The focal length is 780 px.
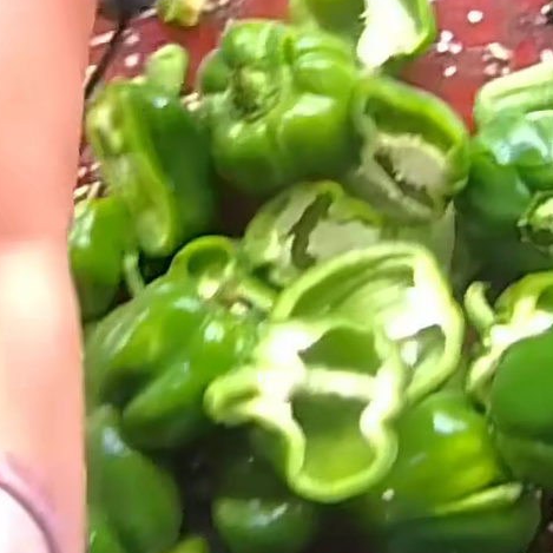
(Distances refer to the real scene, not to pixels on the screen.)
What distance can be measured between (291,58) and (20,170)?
15.8 cm

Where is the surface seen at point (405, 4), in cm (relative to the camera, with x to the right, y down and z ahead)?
(6.2, -13.1, 37.2)

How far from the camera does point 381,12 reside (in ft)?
1.240

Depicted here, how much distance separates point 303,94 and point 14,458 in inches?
8.18

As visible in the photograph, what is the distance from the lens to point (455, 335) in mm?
342

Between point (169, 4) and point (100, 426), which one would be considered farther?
point (169, 4)

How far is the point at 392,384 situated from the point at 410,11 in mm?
184

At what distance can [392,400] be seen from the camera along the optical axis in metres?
0.307

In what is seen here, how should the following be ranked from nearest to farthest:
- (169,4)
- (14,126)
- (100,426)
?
(14,126) → (100,426) → (169,4)

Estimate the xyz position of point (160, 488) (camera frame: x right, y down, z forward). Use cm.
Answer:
(-5.1, 9.5, 35.2)

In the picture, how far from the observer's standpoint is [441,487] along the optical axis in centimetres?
32.9

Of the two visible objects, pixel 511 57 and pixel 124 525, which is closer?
pixel 124 525

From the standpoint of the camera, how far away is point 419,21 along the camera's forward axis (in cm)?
37.2

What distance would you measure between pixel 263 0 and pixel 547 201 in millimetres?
198

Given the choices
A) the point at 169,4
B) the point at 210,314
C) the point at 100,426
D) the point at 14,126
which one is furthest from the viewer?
the point at 169,4

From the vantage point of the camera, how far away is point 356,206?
0.364 m

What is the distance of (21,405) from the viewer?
0.210 m

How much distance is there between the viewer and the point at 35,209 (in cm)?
23.6

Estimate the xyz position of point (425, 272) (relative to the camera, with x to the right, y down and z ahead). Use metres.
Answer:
(0.067, -0.002, 0.347)

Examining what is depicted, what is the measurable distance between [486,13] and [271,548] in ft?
0.940

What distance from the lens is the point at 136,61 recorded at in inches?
17.01

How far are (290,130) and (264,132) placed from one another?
0.012m

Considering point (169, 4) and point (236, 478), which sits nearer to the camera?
point (236, 478)
